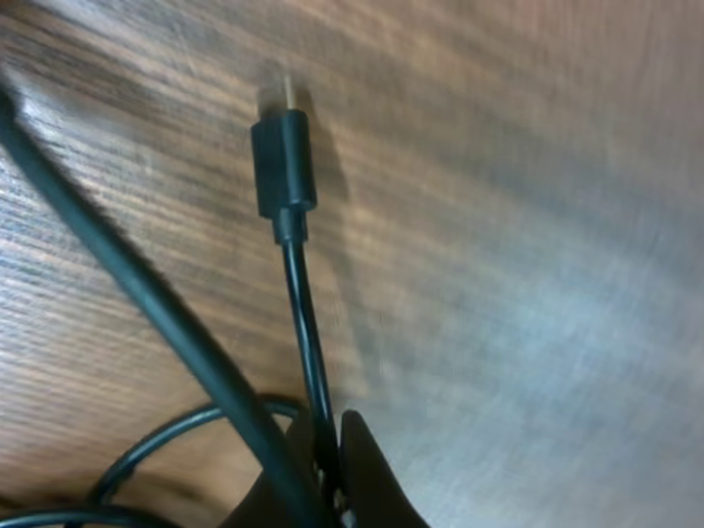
Operator: How far is the spot at pixel (572, 60) from me, looking through this camera (m)?
Robot: 0.089 meters
Operator: Estimate the distance from the camera to the spot at pixel (361, 185). (Unit: m)
Robot: 0.090 meters
Operator: Please report the distance between the lens and the spot at pixel (434, 47). (Unit: m)
Robot: 0.084 meters
